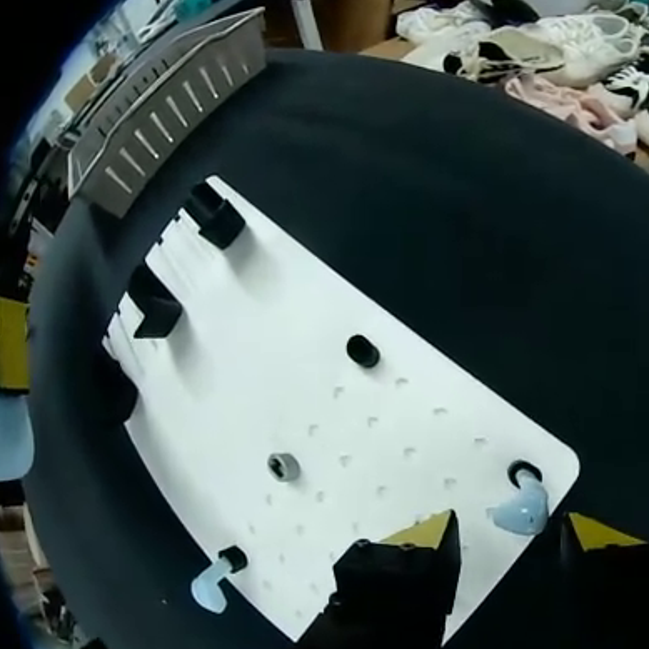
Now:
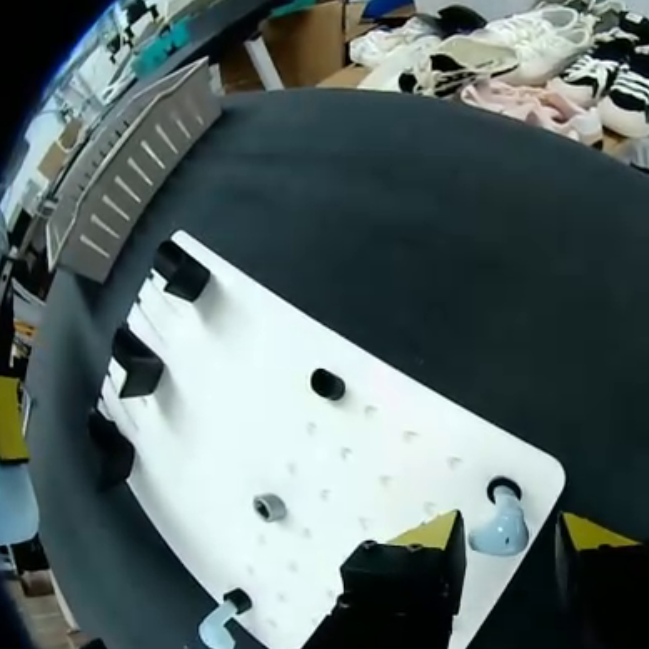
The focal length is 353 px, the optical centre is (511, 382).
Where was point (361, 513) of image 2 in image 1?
[380, 482]
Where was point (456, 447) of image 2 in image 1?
[482, 428]
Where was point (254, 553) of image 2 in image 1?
[259, 511]
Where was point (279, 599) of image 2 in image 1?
[279, 561]
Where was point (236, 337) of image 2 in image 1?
[267, 292]
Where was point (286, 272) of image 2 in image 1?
[326, 235]
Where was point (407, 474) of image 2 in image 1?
[432, 448]
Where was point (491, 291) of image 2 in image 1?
[530, 285]
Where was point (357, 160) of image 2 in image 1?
[410, 137]
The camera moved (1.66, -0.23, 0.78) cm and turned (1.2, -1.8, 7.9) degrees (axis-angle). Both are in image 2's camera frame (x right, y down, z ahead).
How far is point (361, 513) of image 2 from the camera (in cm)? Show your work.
Match in image 1: (380, 482)
Lens distortion: too large to triangulate
Depth by eye: about 12.3 cm
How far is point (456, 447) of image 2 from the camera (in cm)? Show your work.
Match in image 1: (482, 428)
Lens distortion: small
Without the rotation = (482, 428) rotated by (-1.2, 1.8, -7.9) degrees = (500, 438)
Disparity in x = 500 - 456 = 44 px
Pixels from centre = 500 - 511 = -11 px
Depth = (focal length * move right - pixels from centre * move ahead) / disparity = (353 * 1.66 - (-11) * 0.78) / 44 = (585.98 - (-8.58)) / 44 = 594.56 / 44 = 13.5 cm
